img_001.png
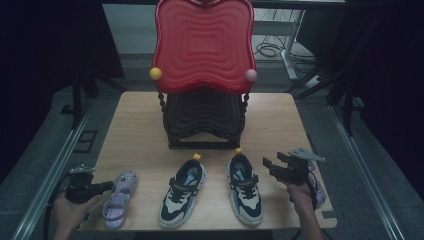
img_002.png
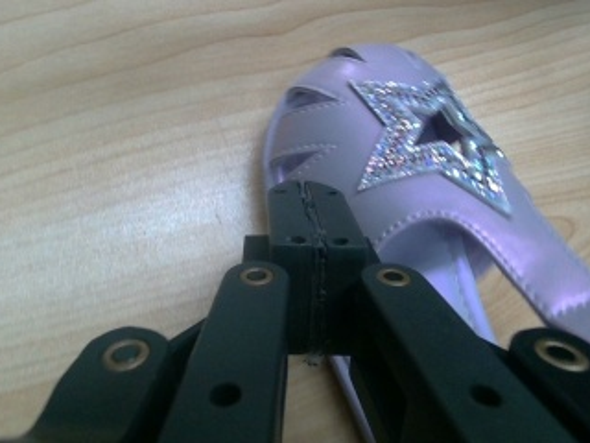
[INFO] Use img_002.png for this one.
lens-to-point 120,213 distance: 4.8 in
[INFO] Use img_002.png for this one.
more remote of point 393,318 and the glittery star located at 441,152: the glittery star located at 441,152
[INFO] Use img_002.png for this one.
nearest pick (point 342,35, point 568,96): point 342,35
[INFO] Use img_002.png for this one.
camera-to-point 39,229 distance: 4.5 in
